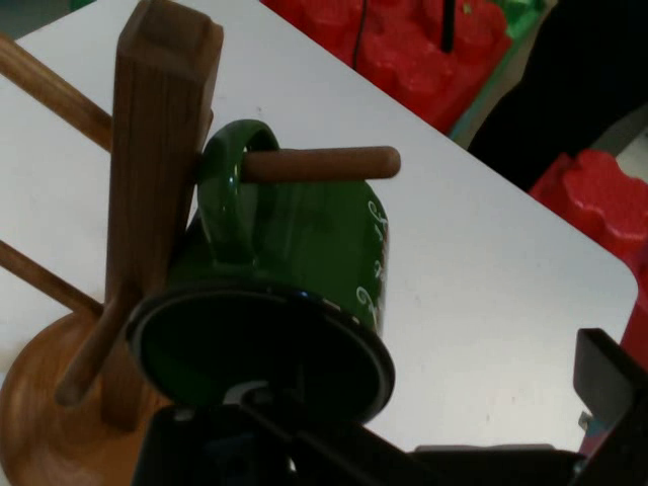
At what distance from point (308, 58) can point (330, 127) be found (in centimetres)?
10.3

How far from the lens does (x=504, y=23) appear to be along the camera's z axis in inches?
37.31

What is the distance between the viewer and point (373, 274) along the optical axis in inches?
8.05

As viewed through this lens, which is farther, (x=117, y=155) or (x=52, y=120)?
(x=52, y=120)

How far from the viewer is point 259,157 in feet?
0.598

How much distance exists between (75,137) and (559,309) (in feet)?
1.532

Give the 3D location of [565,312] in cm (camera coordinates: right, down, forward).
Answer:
(23.0, 6.7, 58.9)

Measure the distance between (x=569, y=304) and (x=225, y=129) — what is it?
49.3 cm

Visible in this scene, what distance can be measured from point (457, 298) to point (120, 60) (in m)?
0.451

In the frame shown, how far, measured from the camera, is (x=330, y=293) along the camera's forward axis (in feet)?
0.600

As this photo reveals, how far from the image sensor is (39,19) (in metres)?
0.758

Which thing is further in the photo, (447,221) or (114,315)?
(447,221)

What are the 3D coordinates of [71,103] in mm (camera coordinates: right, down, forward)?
(-72, -39, 175)

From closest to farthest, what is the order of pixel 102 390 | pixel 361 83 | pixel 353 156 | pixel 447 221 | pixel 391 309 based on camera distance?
1. pixel 353 156
2. pixel 102 390
3. pixel 391 309
4. pixel 447 221
5. pixel 361 83

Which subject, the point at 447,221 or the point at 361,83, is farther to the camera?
the point at 361,83

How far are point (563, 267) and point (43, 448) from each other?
19.30 inches

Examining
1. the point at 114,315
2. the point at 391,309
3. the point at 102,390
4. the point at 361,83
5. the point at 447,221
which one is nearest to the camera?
the point at 114,315

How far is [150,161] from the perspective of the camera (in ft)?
0.588

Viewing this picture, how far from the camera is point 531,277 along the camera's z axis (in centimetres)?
60.1

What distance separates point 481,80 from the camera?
0.945 metres

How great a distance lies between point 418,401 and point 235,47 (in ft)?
1.356

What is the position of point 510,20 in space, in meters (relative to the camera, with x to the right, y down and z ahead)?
(0.304, -0.363, 1.009)

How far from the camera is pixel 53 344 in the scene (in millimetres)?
403
